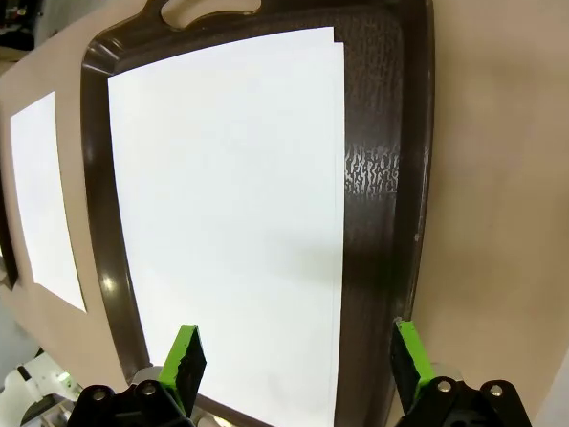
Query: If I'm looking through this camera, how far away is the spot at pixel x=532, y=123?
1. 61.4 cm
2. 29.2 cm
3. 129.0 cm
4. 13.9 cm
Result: 4.
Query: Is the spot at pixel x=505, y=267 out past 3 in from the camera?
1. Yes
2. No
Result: 1.
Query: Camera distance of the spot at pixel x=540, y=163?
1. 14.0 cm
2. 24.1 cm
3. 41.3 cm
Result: 1.
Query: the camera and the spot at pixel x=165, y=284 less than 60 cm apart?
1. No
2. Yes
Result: 2.
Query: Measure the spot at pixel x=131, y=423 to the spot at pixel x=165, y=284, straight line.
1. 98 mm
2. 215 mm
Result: 2.
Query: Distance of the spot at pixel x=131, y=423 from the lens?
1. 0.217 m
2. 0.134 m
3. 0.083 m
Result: 3.
